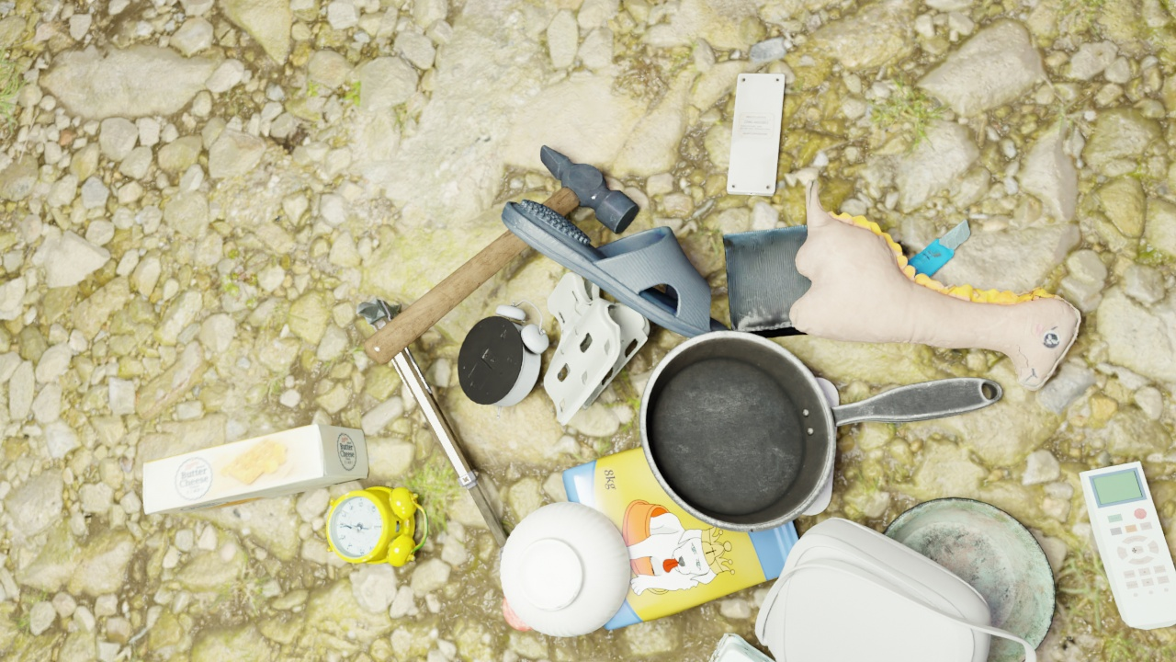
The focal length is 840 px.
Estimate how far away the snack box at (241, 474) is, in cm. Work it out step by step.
Edge pixels: (142, 493), (365, 445)
Physical size parallel to the image plane ≈ 24.7 cm
Apparent size = √((365 - 142)² + (493 - 445)²) = 228 px
Depth = focal length × physical size / apparent size = 840 × 24.7 / 228 = 91.0 cm
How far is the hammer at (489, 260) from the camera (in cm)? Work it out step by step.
Edge pixels: (567, 156), (378, 362)
Physical size parallel to the image plane ≈ 28.7 cm
Apparent size = √((567 - 378)² + (362 - 156)²) = 280 px
Depth = focal length × physical size / apparent size = 840 × 28.7 / 280 = 86.1 cm
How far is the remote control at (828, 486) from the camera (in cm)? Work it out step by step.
Edge pixels: (829, 380), (816, 515)
Physical size parallel to the image plane ≈ 13.5 cm
Apparent size = √((829 - 816)² + (515 - 380)²) = 136 px
Depth = focal length × physical size / apparent size = 840 × 13.5 / 136 = 83.4 cm
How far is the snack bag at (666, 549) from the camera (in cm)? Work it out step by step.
Edge pixels: (562, 477), (797, 539)
Physical size parallel to the image plane ≈ 23.6 cm
Apparent size = √((797 - 562)² + (539 - 477)²) = 243 px
Depth = focal length × physical size / apparent size = 840 × 23.6 / 243 = 81.6 cm
